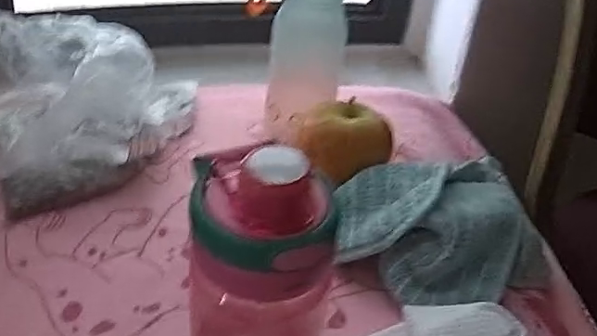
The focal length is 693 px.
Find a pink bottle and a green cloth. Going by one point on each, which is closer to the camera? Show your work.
Pink bottle: at (258, 303), depth: about 30.6 cm
Green cloth: at (447, 238), depth: about 46.3 cm
Depths: 30.6 < 46.3
Answer: pink bottle
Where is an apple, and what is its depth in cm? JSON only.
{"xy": [345, 140], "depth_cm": 53.1}
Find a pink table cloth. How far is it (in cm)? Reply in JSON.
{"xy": [12, 284], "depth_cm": 47.4}
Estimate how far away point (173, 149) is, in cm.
59.1
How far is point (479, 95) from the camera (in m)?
0.704
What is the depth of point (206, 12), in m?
0.720
